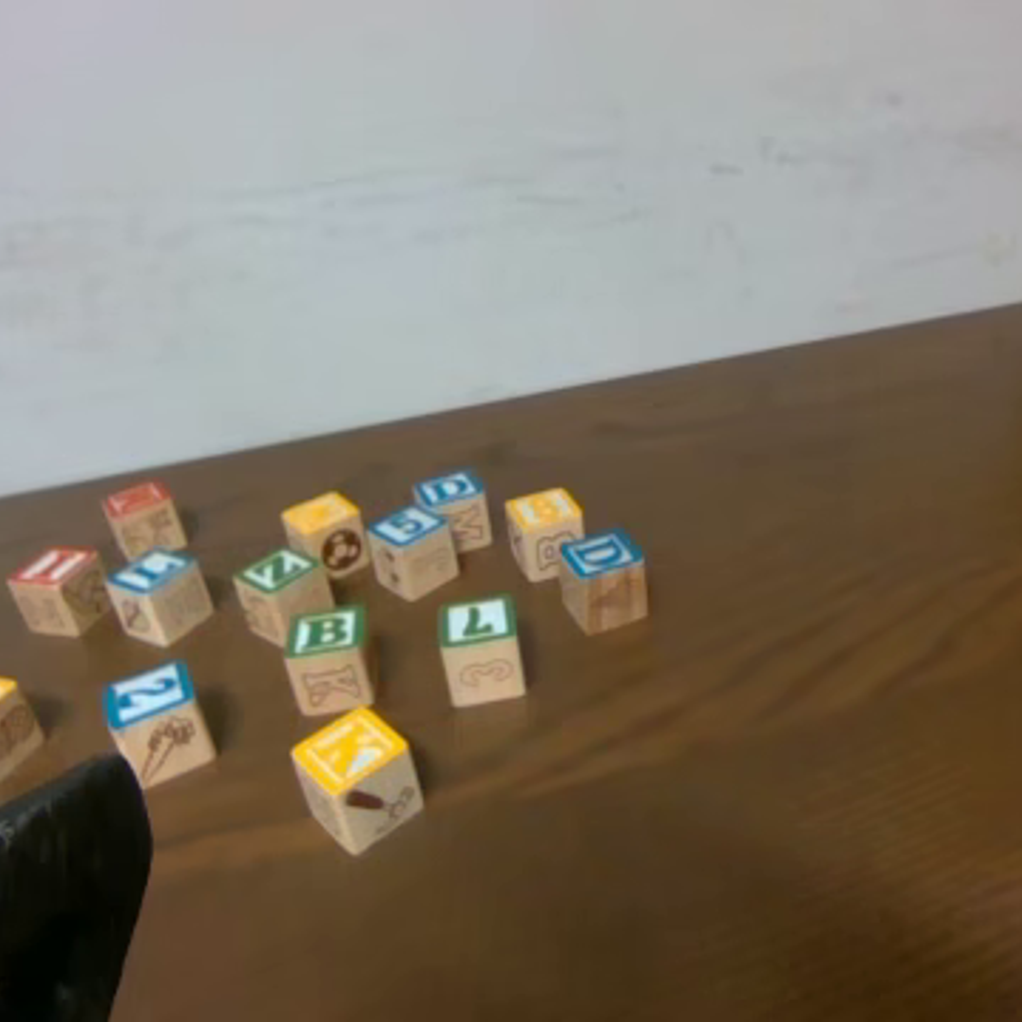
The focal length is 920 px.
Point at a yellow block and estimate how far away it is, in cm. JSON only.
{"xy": [359, 742], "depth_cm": 31.0}
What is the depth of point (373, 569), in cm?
45.9
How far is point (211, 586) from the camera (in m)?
0.459
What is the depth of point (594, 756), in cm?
33.8
